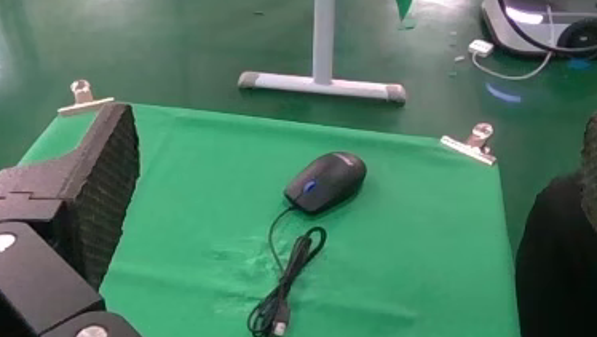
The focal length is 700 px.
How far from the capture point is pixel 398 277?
0.74 m

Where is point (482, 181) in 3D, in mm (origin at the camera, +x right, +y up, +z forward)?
(227, -15, 856)

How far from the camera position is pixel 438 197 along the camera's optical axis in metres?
0.83

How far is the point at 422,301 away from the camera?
2.347 ft

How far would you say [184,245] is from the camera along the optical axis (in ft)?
2.50

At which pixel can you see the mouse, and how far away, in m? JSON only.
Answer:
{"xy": [328, 179], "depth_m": 0.805}

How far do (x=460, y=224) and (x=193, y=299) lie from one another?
30.8 cm

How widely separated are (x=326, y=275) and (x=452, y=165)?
0.24 meters

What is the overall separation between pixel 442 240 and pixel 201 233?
10.42 inches

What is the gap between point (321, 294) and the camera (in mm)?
716

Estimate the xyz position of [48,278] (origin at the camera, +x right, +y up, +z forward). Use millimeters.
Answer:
(-34, -15, 99)

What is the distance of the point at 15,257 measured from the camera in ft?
0.34

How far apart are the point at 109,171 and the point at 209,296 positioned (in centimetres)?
58.5

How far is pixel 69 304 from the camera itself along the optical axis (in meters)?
0.10

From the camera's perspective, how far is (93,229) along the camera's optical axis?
12.9cm
